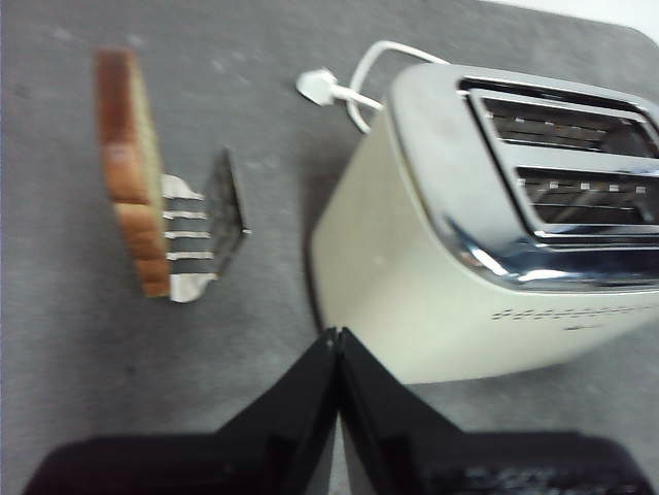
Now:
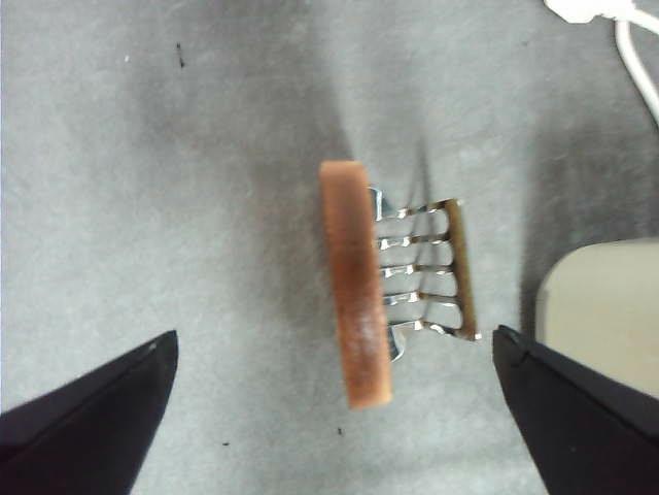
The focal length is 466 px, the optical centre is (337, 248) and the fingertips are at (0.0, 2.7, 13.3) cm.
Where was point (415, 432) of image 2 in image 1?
[209, 369]
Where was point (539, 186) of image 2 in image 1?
[308, 188]
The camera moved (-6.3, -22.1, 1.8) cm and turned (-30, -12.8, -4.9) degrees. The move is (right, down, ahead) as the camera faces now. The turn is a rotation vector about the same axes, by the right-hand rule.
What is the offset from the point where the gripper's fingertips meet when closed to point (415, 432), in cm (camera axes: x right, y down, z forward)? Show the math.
In image 1: (209, 369)
Lens distortion: small
Without the rotation = (209, 369) rotated by (30, 12.8, 4.9) degrees = (319, 112)
Parallax in y = 112 − 432 = -320 px
Pixels from centre = 112 − 248 = -136 px
Depth = (focal length × move down − pixels from centre × move ahead) / parallax = (466 × (-22.1) − (-136) × 1.8) / (-320) = (-10298.6 − (-244.8)) / (-320) = -10053.8 / (-320) = 31.4 cm
Right of the camera = (x − centre x) × depth / focal length = (415 − 337) × 31.4 / 466 = 5.3 cm
Down from the camera = (y − centre y) × depth / focal length = (432 − 248) × 31.4 / 466 = 12.4 cm
From the fingertips = (right, down, depth) − fingertips = (5.3, 12.4, 31.4) − (0.0, 2.7, 13.3) = (5.3, 9.7, 18.1) cm
If I closed now, would that point be between the fingertips? no
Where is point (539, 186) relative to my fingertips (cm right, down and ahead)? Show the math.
In image 1: (308, 188)
Lens distortion: small
Without the rotation = (308, 188) rotated by (30, 12.8, 4.9) degrees = (441, -110)
Parallax in y = -110 − 186 = -296 px
Pixels from centre = -110 − 248 = -358 px
Depth = (focal length × move down − pixels from centre × move ahead) / parallax = (466 × (-22.1) − (-358) × 1.8) / (-296) = (-10298.6 − (-644.4)) / (-296) = -9654.2 / (-296) = 32.6 cm
Right of the camera = (x − centre x) × depth / focal length = (539 − 337) × 32.6 / 466 = 14.1 cm
Down from the camera = (y − centre y) × depth / focal length = (186 − 248) × 32.6 / 466 = -4.3 cm
From the fingertips = (right, down, depth) − fingertips = (14.1, -4.3, 32.6) − (0.0, 2.7, 13.3) = (14.1, -7.0, 19.3) cm
If I closed now, would that point be between the fingertips? no
